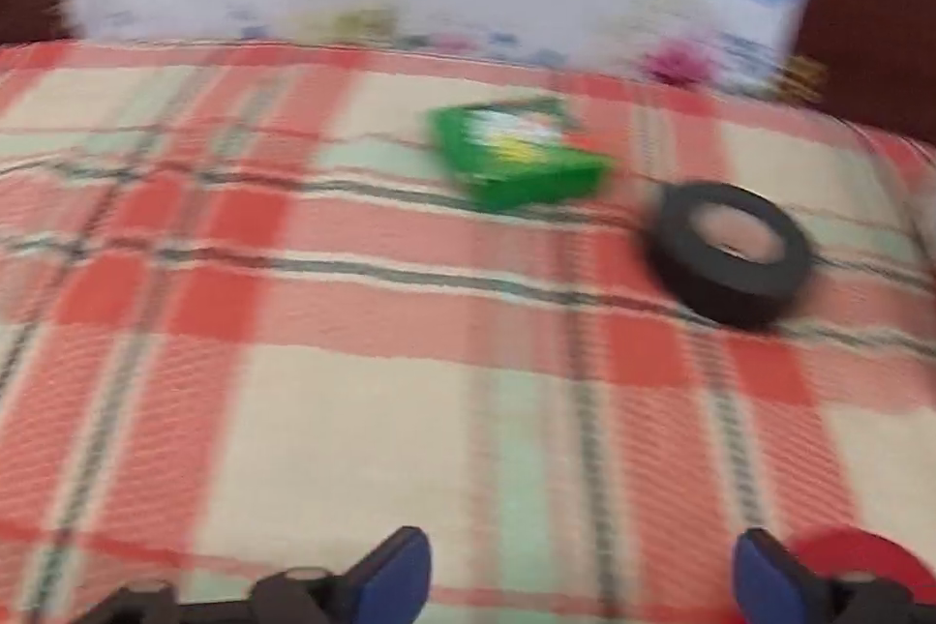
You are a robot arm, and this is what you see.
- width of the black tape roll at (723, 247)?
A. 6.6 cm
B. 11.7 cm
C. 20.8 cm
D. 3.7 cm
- A.
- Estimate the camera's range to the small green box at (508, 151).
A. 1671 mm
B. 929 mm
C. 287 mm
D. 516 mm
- C.
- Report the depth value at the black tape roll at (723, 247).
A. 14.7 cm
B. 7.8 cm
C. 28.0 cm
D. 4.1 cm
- C.
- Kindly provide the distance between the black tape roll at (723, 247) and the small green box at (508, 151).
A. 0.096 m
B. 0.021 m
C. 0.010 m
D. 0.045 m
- A.
